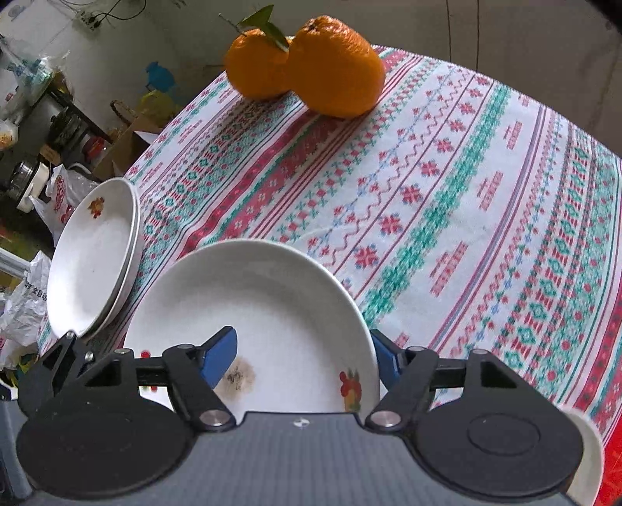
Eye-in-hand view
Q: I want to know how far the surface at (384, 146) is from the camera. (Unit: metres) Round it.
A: 0.21 m.
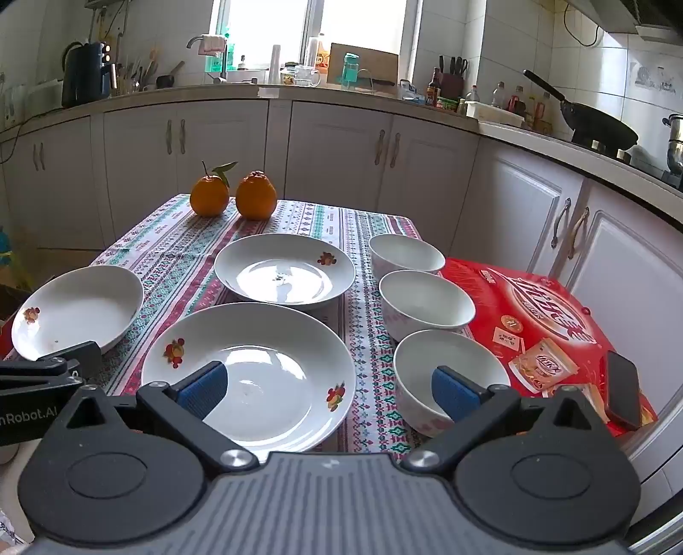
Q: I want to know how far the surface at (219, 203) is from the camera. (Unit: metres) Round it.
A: 0.57 m.
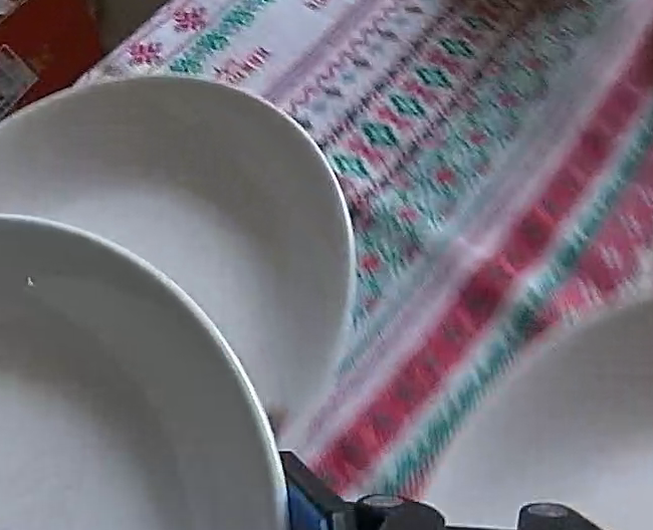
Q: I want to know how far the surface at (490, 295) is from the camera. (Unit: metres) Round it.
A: 0.24 m.
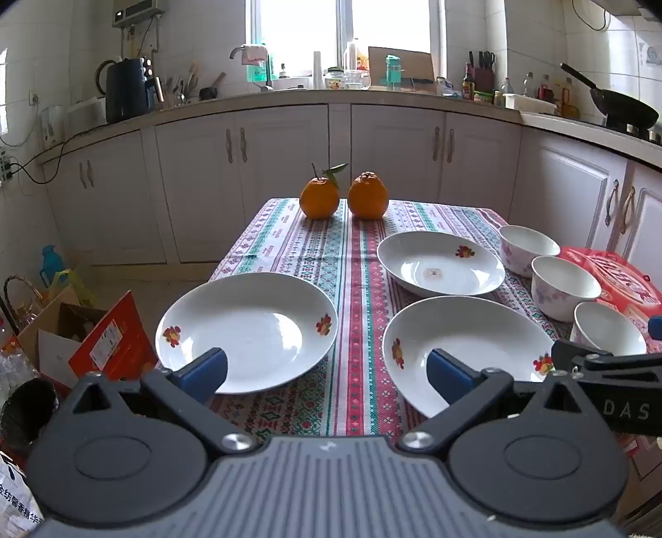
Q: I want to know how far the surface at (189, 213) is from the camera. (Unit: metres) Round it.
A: 1.28 m.
